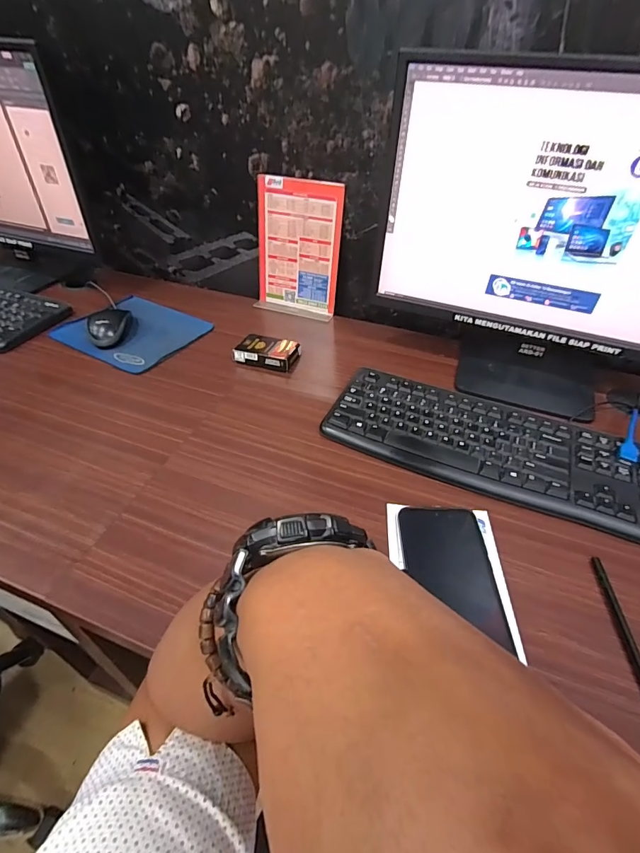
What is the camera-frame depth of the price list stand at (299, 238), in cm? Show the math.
Opposite edges: (302, 178), (290, 314)
True size parallel to the image plane: about 23.7 cm
Size in the image = sqrt((302 - 290)^2 + (314 - 178)^2) = 137 px
Focal length: about 410 px
Distance = focal length * true size / size in the image = 410 * 23.7 / 137 = 70.9 cm
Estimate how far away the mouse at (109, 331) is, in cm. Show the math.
Opposite edges: (86, 325), (132, 325)
True size parallel to the image plane: about 7.4 cm
Size in the image = 132 - 86 = 46 px
Distance = focal length * true size / size in the image = 410 * 7.4 / 46 = 66.0 cm
